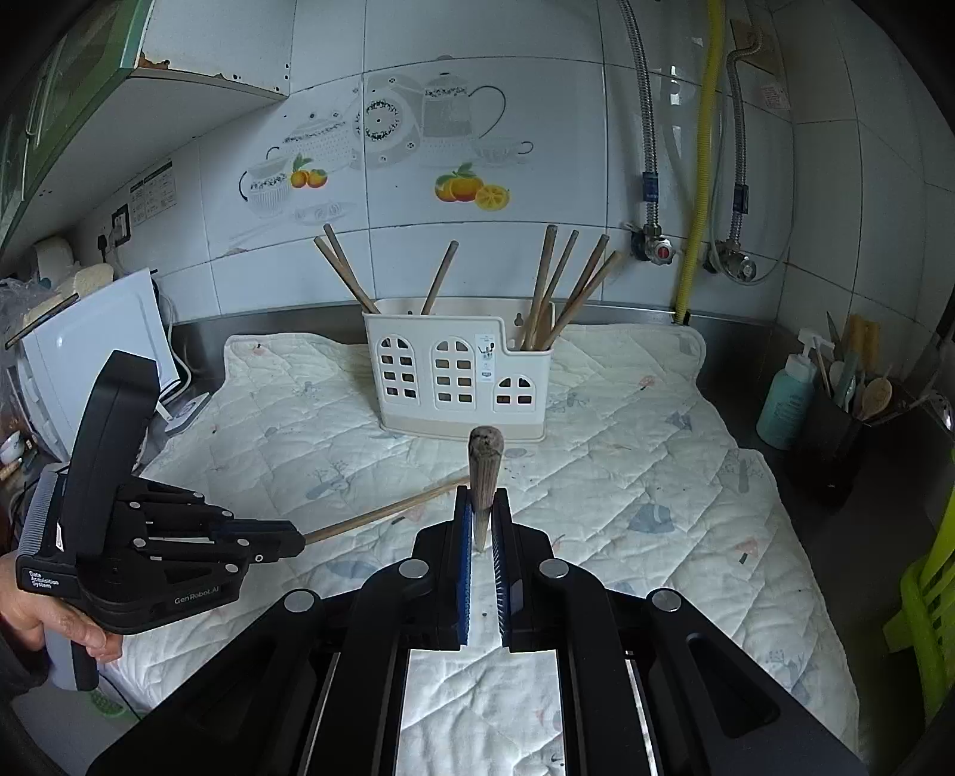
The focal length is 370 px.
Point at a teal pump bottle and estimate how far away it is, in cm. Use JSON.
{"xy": [791, 391], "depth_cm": 33.6}
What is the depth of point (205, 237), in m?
0.47
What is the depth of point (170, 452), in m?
0.38
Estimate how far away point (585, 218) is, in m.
0.43
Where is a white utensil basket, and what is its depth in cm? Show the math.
Position in the image: (452, 370)
Opposite edges: (373, 366), (548, 371)
Size in pixels = √((548 − 373)² + (371 − 366)²) = 175 px
Real size ≈ 18.6 cm
Distance from the camera = focal length × real size / size in pixels = 370 × 18.6 / 175 = 39.3 cm
